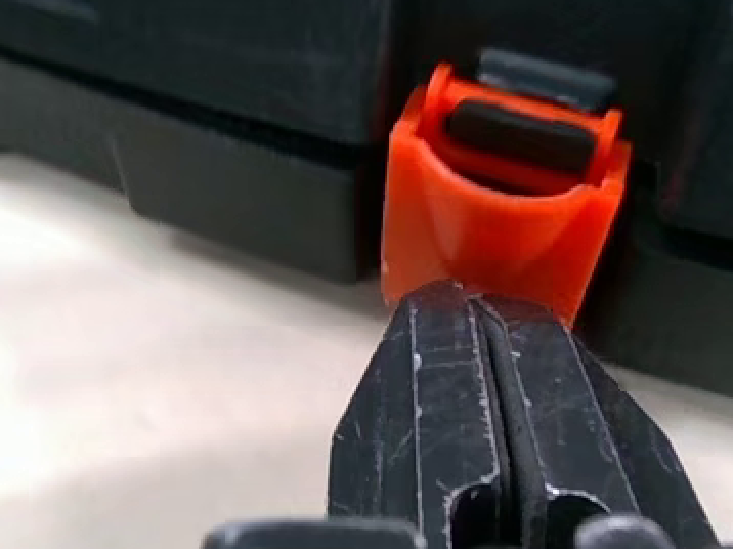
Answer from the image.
Now determine: the spot at pixel (x=187, y=33) or the spot at pixel (x=252, y=283), which is farther from the camera?
a) the spot at pixel (x=252, y=283)
b) the spot at pixel (x=187, y=33)
Answer: a
Need to know if the spot at pixel (x=125, y=273) is further from the camera than the spot at pixel (x=154, y=72).
a) No
b) Yes
Answer: b
Tell me the distance from the camera to the spot at pixel (x=484, y=527).
a) 6.0 centimeters
b) 10.4 centimeters
Answer: a
Is the spot at pixel (x=676, y=89) more remote from the camera than the spot at pixel (x=160, y=173)?
a) Yes
b) No
Answer: b
If I drew a straight line from the spot at pixel (x=125, y=273) to the spot at pixel (x=676, y=89), how long would it be?
a) 8.7 centimeters
b) 14.7 centimeters
c) 24.9 centimeters
d) 42.2 centimeters
Answer: a
